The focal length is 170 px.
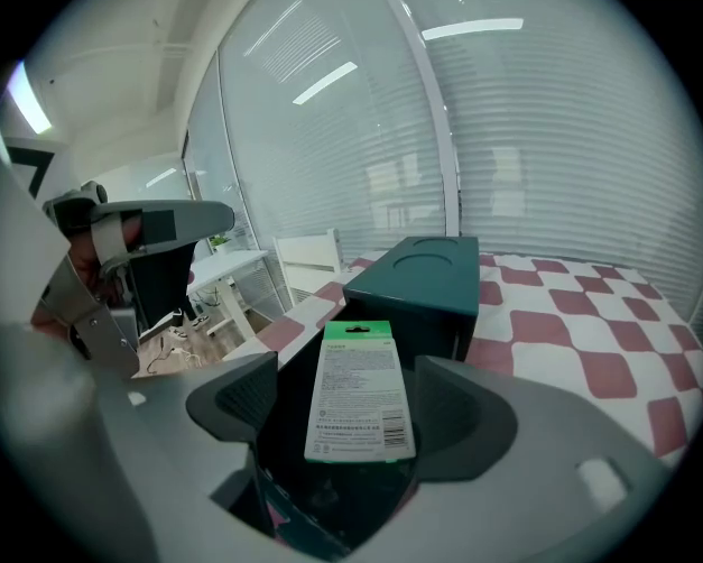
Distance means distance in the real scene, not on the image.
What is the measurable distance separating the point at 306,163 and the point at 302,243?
0.295 metres

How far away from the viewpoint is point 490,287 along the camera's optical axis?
23.5cm

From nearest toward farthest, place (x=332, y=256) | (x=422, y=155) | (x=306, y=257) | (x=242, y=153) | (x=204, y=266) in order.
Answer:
(x=422, y=155) → (x=332, y=256) → (x=306, y=257) → (x=242, y=153) → (x=204, y=266)

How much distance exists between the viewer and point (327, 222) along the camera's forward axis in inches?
23.71

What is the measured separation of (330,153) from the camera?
45.5 centimetres

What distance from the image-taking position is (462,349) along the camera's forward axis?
5.42 inches

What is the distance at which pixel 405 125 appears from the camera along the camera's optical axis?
1.029ft

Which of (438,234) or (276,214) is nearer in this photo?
(438,234)

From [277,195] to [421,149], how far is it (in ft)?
2.023

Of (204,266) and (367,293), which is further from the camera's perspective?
(204,266)

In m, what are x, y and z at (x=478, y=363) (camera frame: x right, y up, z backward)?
(0.126, -0.083, -0.138)

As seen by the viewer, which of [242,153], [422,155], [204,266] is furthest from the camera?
[204,266]

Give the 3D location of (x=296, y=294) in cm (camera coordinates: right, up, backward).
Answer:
(-25.4, -6.0, -76.2)

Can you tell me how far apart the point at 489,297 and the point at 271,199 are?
2.863ft

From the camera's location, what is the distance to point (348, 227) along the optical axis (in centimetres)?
56.4

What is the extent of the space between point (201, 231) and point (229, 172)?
45.79 inches

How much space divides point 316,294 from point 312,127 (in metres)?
0.546

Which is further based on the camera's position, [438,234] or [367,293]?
[438,234]

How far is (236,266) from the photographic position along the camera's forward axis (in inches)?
29.54

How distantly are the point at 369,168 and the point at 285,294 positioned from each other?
0.911 meters

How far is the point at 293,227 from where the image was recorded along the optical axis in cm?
72.1

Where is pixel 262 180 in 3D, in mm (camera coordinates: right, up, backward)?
(-423, 485, -681)

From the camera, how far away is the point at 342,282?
1.176ft
